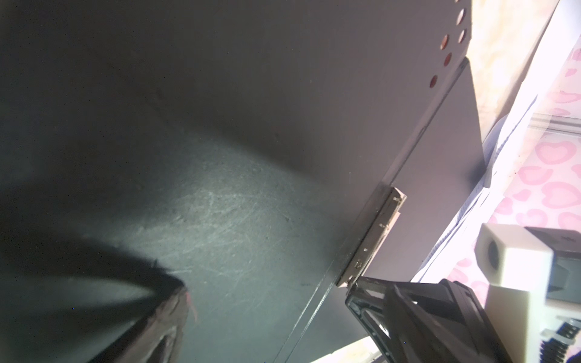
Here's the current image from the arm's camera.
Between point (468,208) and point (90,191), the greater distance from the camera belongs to point (468,208).
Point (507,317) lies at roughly 144 mm from the camera.
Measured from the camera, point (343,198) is 133 mm away.
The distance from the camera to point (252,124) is 79 mm.
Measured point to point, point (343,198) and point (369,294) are 97 mm apart.
